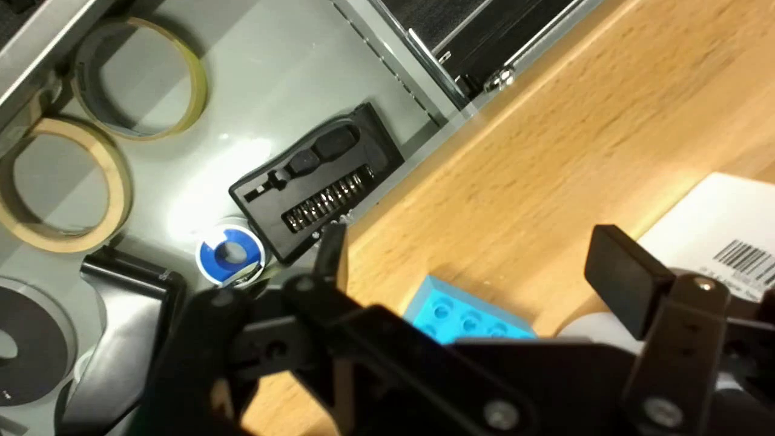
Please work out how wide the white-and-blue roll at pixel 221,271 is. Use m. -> 0.055m
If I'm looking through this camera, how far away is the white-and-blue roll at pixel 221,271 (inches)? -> 14.4in
